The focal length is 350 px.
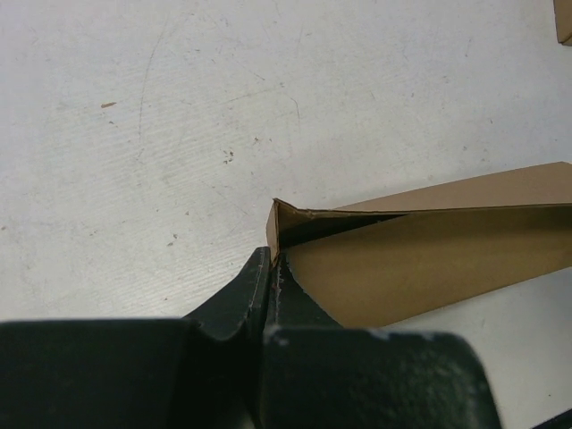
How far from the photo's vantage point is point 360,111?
30.1 centimetres

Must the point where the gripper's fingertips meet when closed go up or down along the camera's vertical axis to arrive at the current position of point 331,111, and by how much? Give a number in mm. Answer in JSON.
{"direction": "up", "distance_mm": 108}

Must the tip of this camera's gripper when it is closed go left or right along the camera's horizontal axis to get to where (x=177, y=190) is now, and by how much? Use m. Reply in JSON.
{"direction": "left", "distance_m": 0.078}

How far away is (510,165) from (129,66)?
0.337 meters

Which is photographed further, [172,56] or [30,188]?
[172,56]

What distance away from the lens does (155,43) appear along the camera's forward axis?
30.9 cm

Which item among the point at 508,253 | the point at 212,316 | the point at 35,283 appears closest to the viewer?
the point at 212,316

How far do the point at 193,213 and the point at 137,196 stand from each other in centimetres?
4.6

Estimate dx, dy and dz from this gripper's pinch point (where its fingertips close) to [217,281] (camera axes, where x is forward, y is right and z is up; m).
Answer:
(0.109, -0.044, -0.029)

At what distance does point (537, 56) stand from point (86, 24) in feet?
1.359

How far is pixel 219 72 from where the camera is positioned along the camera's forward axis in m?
0.304

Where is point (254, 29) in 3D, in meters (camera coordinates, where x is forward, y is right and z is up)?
(0.317, -0.027, 0.172)

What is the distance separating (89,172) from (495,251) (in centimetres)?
29.5

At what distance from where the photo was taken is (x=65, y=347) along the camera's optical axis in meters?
0.032

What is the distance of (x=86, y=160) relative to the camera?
27.7 cm

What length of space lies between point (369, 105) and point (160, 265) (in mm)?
216

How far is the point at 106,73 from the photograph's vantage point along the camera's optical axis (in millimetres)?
298

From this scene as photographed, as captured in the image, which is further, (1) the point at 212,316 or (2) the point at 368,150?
(2) the point at 368,150

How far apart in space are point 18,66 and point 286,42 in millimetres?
231

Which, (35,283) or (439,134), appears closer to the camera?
(35,283)

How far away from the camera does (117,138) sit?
0.283 meters

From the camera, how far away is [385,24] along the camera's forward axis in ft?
1.069

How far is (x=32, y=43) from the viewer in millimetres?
302

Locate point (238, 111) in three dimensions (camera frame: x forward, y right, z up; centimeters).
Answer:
(29.5, -3.9, 9.0)

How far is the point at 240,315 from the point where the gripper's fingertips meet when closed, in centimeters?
6.9

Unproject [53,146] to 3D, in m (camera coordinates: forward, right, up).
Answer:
(0.279, -0.185, 0.058)

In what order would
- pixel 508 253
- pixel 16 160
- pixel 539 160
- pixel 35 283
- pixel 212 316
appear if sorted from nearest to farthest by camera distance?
pixel 212 316 < pixel 508 253 < pixel 35 283 < pixel 16 160 < pixel 539 160
